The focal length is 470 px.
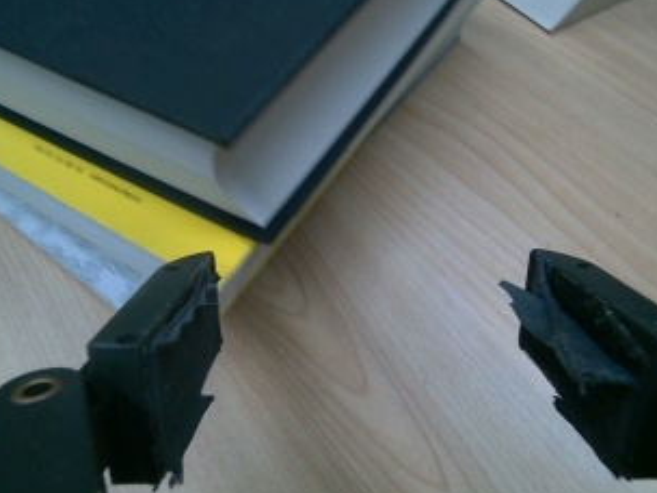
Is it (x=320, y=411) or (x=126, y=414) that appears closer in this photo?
(x=126, y=414)

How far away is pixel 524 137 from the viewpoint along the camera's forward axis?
0.235 metres

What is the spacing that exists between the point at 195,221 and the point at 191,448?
0.262 feet

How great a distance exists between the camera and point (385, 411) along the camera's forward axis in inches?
6.40

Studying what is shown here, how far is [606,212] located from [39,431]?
22.6 centimetres

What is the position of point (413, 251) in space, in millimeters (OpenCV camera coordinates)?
(36, 2, 197)

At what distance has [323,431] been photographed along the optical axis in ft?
0.520

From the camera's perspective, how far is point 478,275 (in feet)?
0.631

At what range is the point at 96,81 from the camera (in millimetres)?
98

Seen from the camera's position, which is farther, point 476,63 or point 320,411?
point 476,63

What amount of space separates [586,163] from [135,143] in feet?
0.681

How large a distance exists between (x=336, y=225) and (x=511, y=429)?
10.2 cm

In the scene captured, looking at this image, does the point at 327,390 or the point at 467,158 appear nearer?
the point at 327,390

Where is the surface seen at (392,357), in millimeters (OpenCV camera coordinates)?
(23, 41, 173)

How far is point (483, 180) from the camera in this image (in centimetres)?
22.0

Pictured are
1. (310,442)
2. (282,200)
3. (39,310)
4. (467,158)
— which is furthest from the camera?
(467,158)

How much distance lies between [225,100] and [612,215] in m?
0.190

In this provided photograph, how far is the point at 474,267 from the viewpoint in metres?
0.194

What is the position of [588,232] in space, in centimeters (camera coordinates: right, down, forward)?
(11.4, -0.6, 20.5)

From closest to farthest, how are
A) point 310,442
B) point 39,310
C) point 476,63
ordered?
point 310,442, point 39,310, point 476,63

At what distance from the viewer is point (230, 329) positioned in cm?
17.7

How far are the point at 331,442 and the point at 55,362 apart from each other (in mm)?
103

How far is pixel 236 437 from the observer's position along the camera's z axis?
0.157 metres
